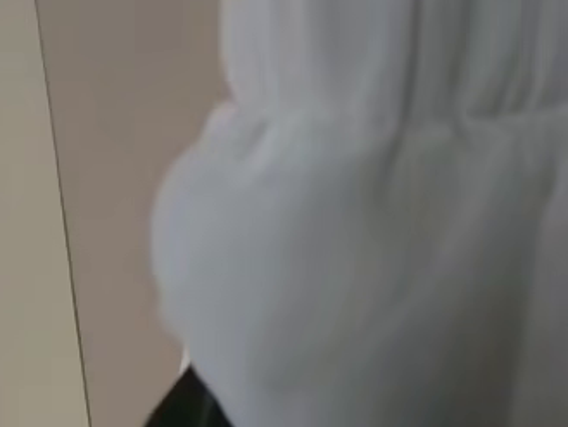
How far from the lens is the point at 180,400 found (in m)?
0.068

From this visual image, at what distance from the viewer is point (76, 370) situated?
28.8cm

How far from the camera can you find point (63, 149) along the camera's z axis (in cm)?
33.1

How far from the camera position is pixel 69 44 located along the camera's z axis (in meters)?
0.355

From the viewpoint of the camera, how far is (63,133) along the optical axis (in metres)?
0.335

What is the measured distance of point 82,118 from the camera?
1.083ft
